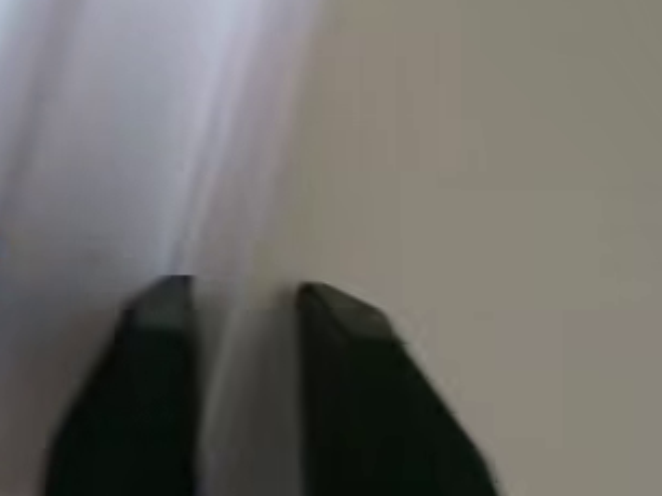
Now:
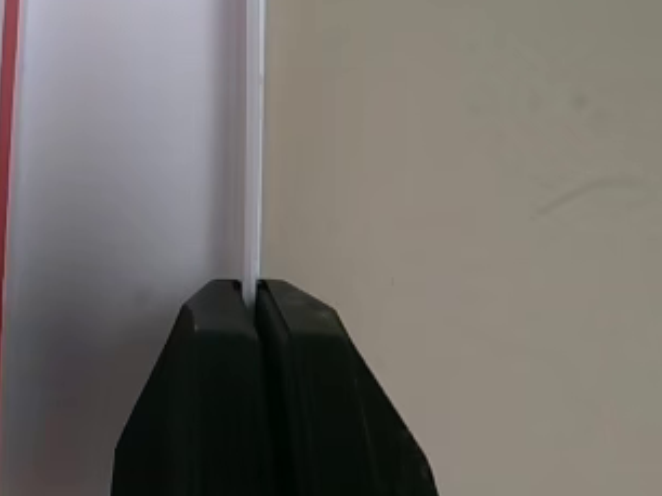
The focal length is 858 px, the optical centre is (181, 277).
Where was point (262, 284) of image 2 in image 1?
on the gripper
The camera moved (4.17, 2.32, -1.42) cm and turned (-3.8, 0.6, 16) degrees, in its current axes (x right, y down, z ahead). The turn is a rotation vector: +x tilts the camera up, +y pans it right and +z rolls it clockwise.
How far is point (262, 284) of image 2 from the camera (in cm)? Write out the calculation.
In image 1: it moves with the camera, so can't triangulate
Depth ≈ 11.5 cm
